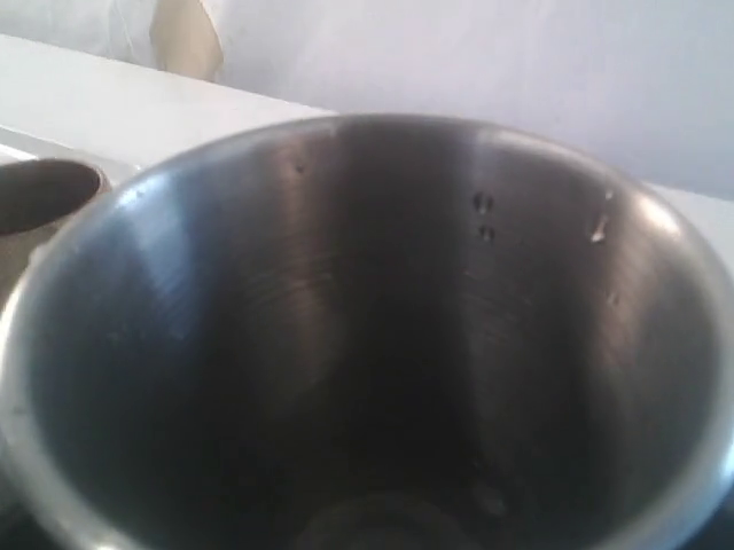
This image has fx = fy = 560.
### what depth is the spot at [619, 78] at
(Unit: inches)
15.1

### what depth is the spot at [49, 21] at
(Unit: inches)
28.5

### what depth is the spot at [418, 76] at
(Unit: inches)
18.3

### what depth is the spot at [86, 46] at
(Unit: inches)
27.7

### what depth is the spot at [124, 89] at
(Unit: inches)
22.3

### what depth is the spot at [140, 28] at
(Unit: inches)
24.9

